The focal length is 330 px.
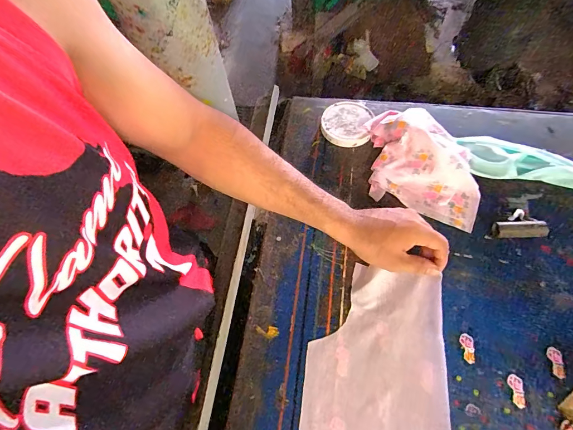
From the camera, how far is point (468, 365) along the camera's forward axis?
0.419 metres

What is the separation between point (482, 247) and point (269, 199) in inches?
12.40

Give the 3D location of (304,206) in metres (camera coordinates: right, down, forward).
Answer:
(0.022, -0.012, 0.421)

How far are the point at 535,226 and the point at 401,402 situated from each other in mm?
308

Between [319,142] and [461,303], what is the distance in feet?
1.070

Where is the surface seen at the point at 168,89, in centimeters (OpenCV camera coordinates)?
(-11.9, -12.7, 31.9)

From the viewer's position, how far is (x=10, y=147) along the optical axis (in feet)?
0.523

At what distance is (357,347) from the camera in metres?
0.430

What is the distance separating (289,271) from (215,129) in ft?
0.746

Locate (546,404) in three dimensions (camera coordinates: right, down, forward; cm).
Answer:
(30.3, 22.0, 40.3)

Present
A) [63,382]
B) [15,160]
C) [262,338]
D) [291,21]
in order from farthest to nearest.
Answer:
[291,21] > [262,338] > [63,382] > [15,160]

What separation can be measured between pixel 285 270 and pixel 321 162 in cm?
19.7

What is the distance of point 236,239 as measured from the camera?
1.544 ft

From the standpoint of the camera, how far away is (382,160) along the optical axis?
1.726 feet

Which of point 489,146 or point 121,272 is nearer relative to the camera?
point 121,272

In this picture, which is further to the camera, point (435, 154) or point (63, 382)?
point (435, 154)

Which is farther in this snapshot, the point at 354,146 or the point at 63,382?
the point at 354,146

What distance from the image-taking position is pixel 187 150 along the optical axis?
1.210 ft

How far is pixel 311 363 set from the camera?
0.424 meters

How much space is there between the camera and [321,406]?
1.328 feet

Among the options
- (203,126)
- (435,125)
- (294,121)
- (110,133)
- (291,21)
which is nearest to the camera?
(110,133)

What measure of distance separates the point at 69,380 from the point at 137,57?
0.263 metres

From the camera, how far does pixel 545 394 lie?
0.407 meters
